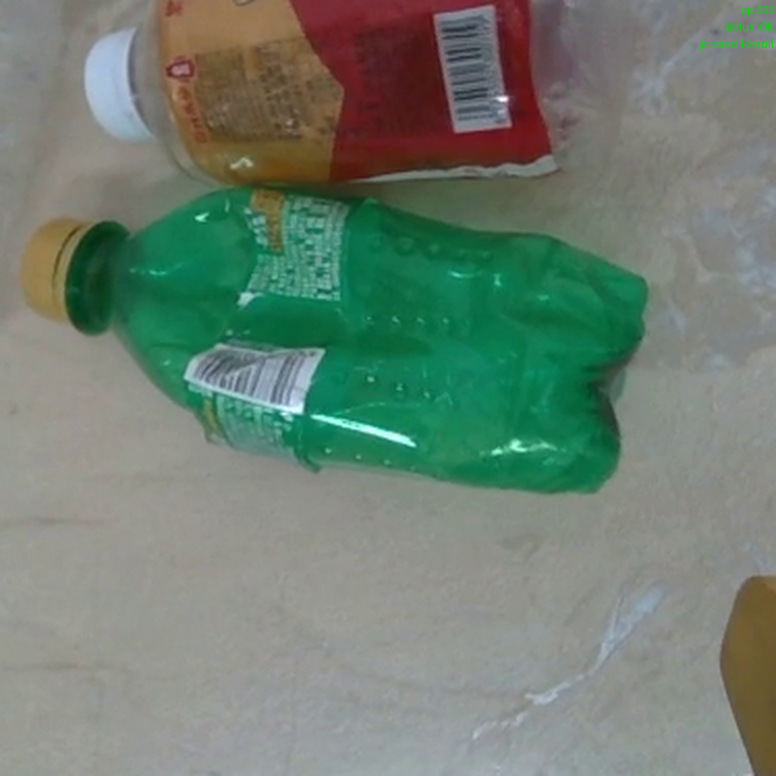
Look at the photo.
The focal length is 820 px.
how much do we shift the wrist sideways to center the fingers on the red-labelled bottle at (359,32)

right 0.8 centimeters

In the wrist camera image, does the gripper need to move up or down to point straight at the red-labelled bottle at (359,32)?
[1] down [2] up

2

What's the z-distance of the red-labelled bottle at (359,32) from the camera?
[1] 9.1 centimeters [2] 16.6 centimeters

2

